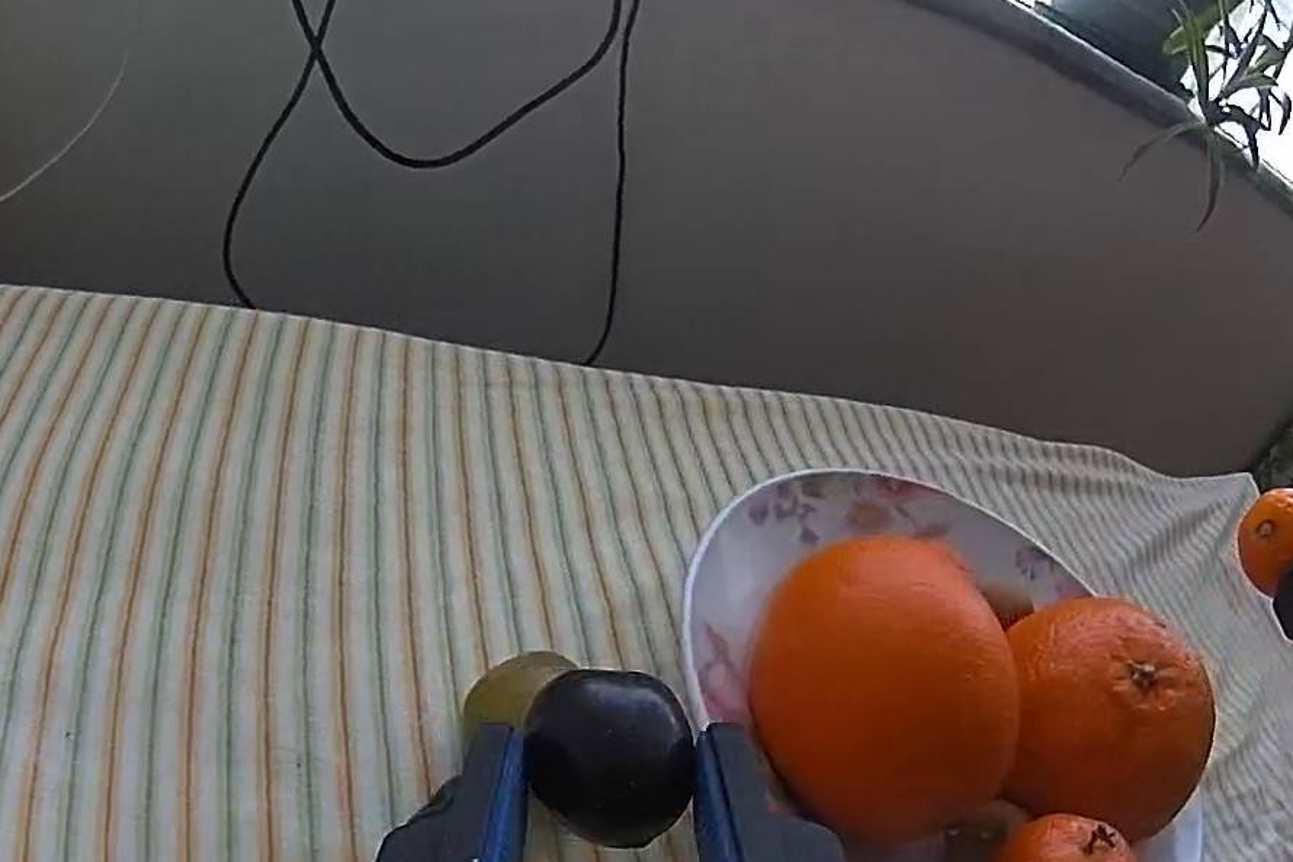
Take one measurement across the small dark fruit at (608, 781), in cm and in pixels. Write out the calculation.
True size ≈ 2.4 cm
Opposite edges: (608, 670), (608, 845)
Apparent size = 845 - 670 = 175 px
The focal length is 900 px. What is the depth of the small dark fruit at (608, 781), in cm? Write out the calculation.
Distance = focal length · true size / apparent size = 900 · 2.4 / 175 = 12.3 cm
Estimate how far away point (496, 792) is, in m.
0.102
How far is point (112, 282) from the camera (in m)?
0.445
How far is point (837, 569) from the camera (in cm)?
20.3
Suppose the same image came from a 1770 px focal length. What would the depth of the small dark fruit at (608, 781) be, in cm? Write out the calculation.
Distance = focal length · true size / apparent size = 1770 · 2.4 / 175 = 24.3 cm
